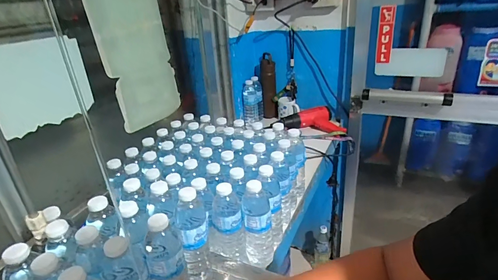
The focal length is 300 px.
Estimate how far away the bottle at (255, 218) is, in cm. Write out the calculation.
Opposite edges: (253, 179), (262, 268)
Physical span ≈ 19.4 cm
Apparent span = sqrt((262 - 253)^2 + (268 - 179)^2) = 89 px
Depth = focal length * physical span / apparent span = 300 * 19.4 / 89 = 65.4 cm
